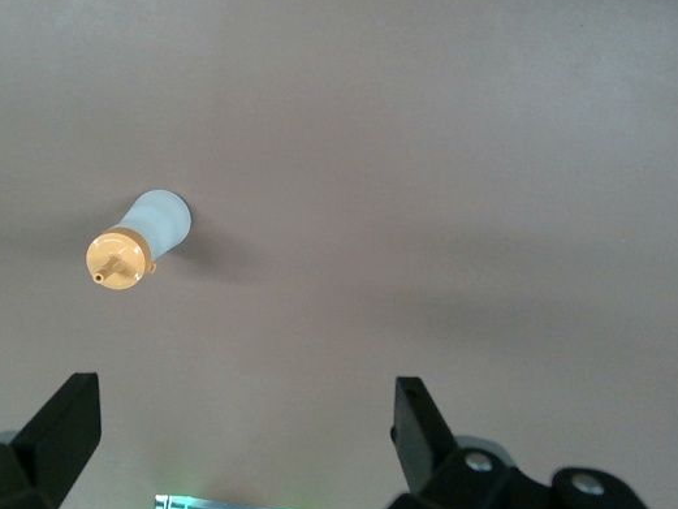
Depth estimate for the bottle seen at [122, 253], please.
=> Around 43.8 cm.
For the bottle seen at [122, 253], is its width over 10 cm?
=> No.
